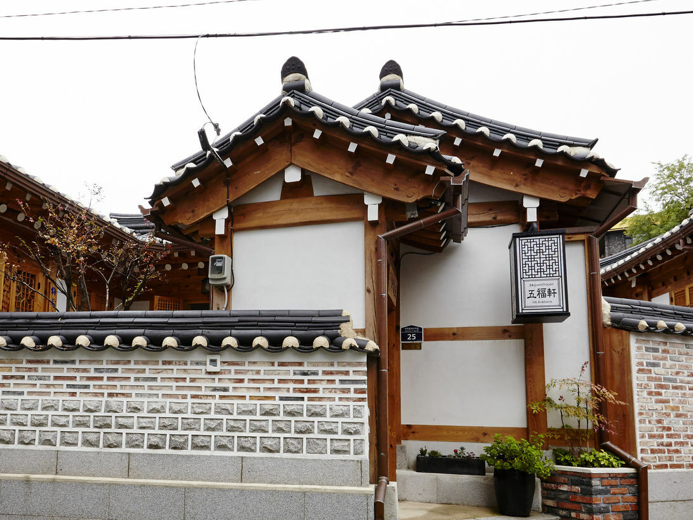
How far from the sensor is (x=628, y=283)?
16209mm

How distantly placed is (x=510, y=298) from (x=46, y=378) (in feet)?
18.9

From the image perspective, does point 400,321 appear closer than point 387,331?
No

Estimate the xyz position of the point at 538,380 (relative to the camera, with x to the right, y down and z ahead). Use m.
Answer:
(2.34, 1.50, 8.15)

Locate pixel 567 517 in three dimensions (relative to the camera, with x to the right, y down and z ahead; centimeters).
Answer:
(234, 278, 709)

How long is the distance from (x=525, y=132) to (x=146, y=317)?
5948mm

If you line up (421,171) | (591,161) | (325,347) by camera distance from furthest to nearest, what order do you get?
1. (591,161)
2. (421,171)
3. (325,347)

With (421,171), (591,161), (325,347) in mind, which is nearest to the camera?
(325,347)

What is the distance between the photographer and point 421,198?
6.81 metres

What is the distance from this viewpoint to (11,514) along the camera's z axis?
549cm

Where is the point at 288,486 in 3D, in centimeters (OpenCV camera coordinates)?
(-52, 198, 546)

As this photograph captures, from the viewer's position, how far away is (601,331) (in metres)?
8.02

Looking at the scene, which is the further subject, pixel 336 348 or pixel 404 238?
pixel 404 238

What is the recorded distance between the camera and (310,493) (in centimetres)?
542

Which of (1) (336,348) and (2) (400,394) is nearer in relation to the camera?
(1) (336,348)

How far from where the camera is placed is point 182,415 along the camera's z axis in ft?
18.5

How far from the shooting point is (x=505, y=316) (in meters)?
8.54

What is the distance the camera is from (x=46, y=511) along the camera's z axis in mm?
5478

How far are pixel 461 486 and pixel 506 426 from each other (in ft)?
3.40

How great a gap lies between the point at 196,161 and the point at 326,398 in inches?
137

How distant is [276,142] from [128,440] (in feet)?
12.2

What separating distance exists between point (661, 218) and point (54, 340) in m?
22.9

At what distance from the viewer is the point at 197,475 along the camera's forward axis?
5535 millimetres
